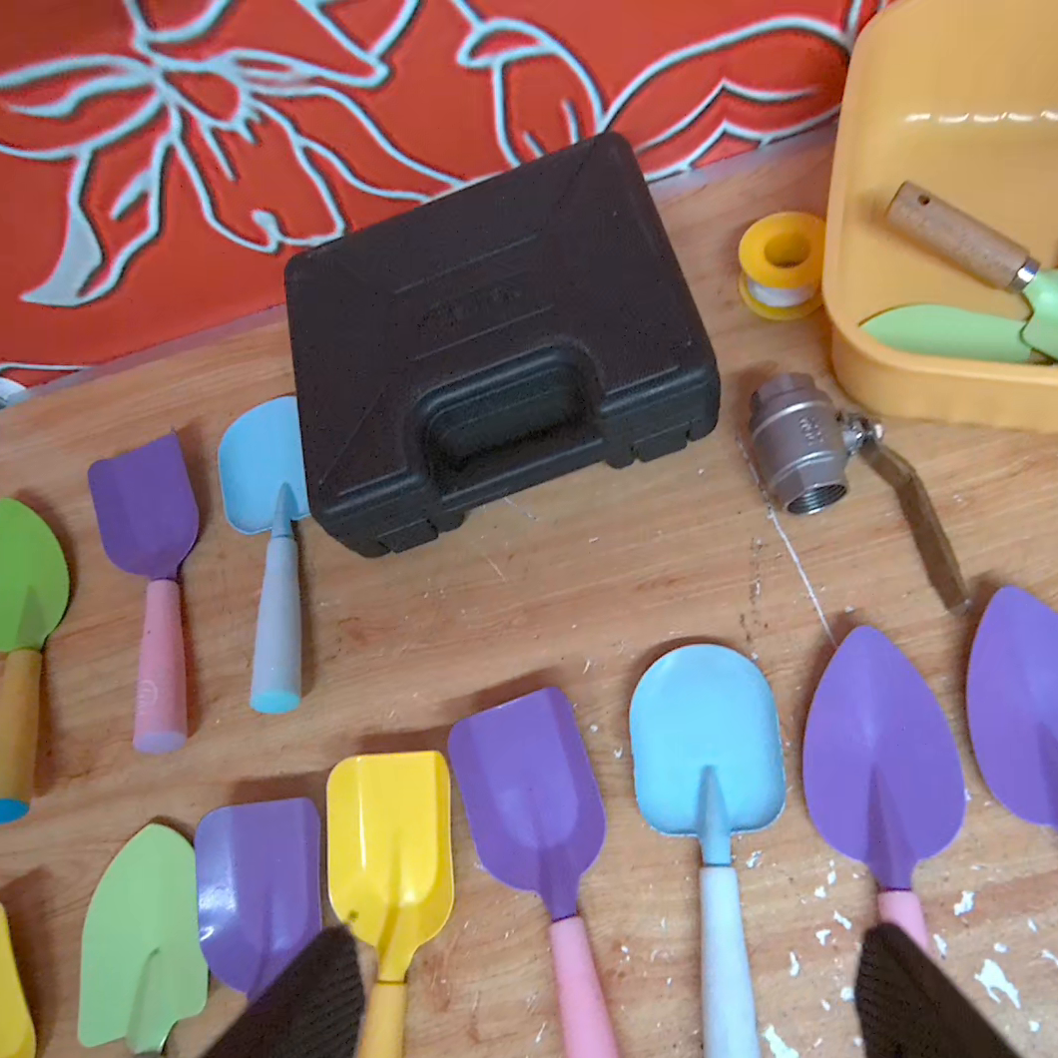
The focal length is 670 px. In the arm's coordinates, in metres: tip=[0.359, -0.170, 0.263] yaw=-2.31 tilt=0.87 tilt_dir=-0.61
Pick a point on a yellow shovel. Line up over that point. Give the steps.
Yellow shovel: pixel (386, 795)
Spot straight below the gripper: (687, 902)
Offset right in the image ≈ -0.152 m
Offset up in the image ≈ 0.048 m
Image right, in the arm's axes = (cos(yaw), sin(yaw)) = (cos(-2.31), sin(-2.31)) = (-0.674, -0.739)
Image up, in the arm's axes = (-sin(yaw), cos(yaw)) = (0.739, -0.674)
Move = offset right × image right + offset up × image up = -0.152 × (-0.674, -0.739) + 0.048 × (0.739, -0.674) = (0.138, 0.080) m
New position = tip + move = (0.359, -0.170) + (0.138, 0.080) = (0.497, -0.090) m
Distance to move = √(0.138² + 0.080²) = 0.160 m
Already lined up (within 0.02 m)? 0.160 ≥ 0.02, so no
